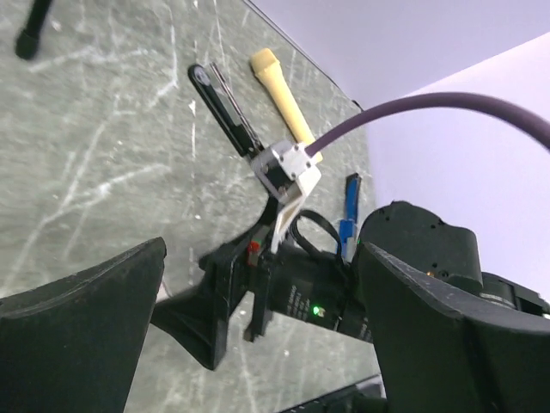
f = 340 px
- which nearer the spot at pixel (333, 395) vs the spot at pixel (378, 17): the spot at pixel (333, 395)
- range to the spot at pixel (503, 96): 0.800m
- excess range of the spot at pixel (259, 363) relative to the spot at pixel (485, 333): 0.395m
